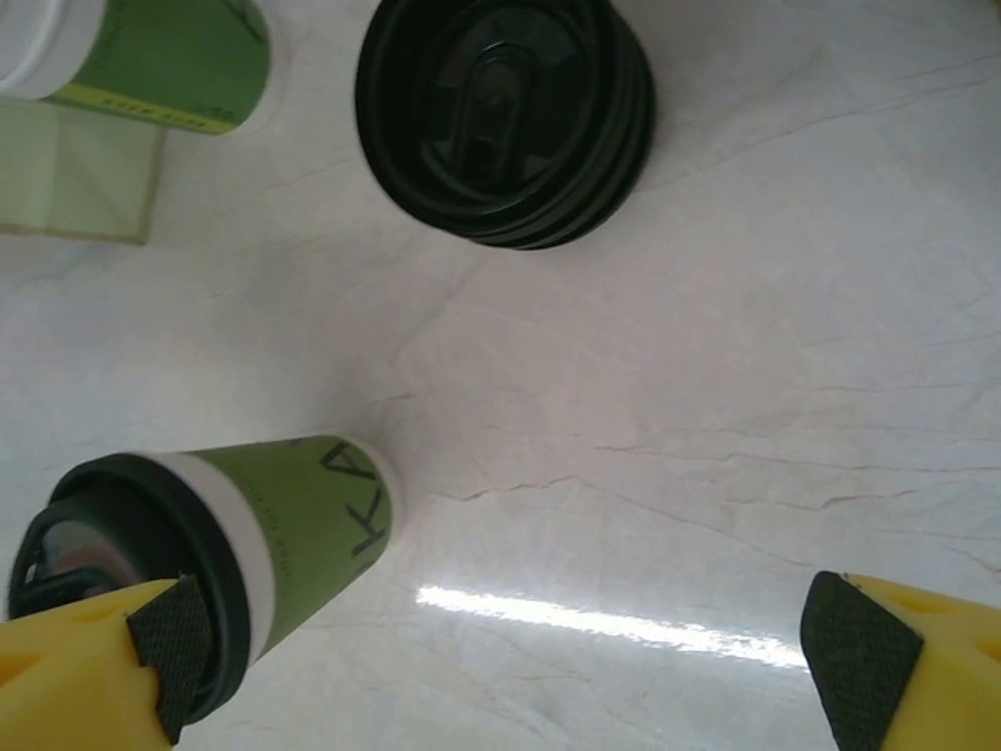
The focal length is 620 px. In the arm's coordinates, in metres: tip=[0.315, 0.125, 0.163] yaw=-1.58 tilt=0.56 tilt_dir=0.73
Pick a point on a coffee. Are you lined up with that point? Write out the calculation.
Coffee: pixel (235, 548)
Going straight down, the gripper lands at: (658, 446)
Error right in the picture ~ -0.112 m
Error up in the picture ~ -0.021 m
Picture right, in the arm's axes = (cos(yaw), sin(yaw)) = (cos(-1.58), sin(-1.58)) = (-0.009, -1.000)
Picture up, in the arm's axes = (-sin(yaw), cos(yaw)) = (1.000, -0.009)
Move = error right * picture right + error up * picture up = -0.112 * (-0.009, -1.000) + (-0.021) * (1.000, -0.009) = (-0.020, 0.112) m
Target = tip + move = (0.315, 0.125) + (-0.020, 0.112) = (0.295, 0.237) m
Length of the move = sqrt((-0.020)**2 + 0.112**2) = 0.114 m
Lined up (within 0.02 m)? 0.114 >= 0.02, so no
